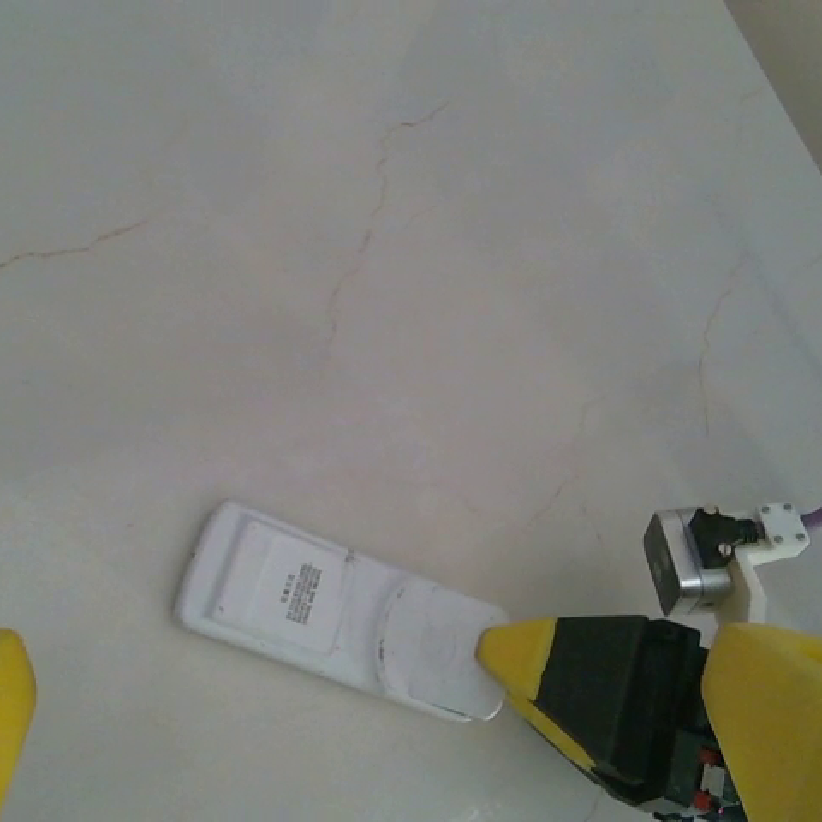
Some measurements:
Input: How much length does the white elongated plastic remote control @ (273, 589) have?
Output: Maybe 14.1cm.
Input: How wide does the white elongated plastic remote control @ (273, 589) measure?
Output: 5.2cm
